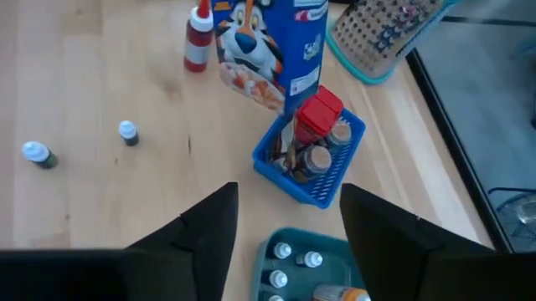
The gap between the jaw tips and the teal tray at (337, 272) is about 12 in.
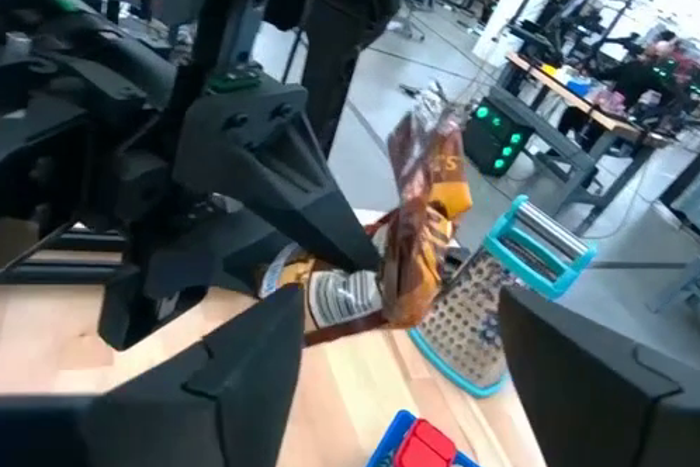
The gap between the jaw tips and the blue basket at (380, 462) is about 15 in.
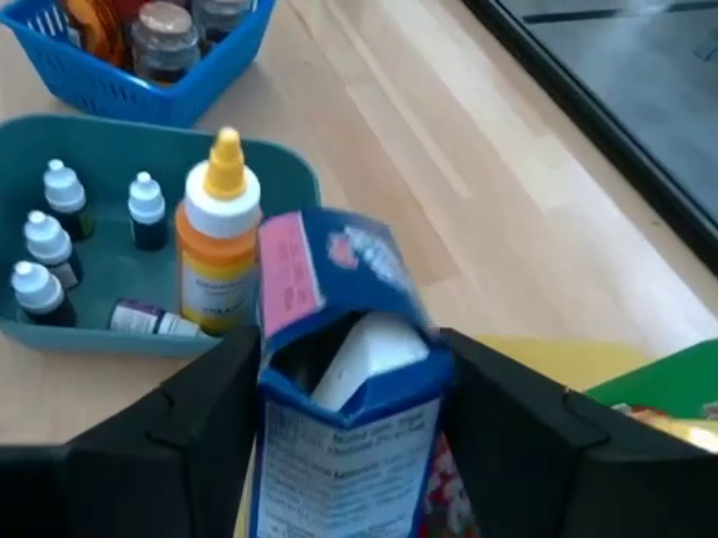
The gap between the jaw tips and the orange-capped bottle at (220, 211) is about 3 in.
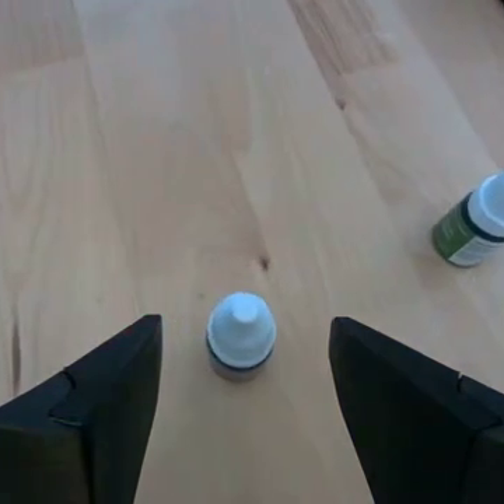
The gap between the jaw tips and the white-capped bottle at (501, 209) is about 3 in.
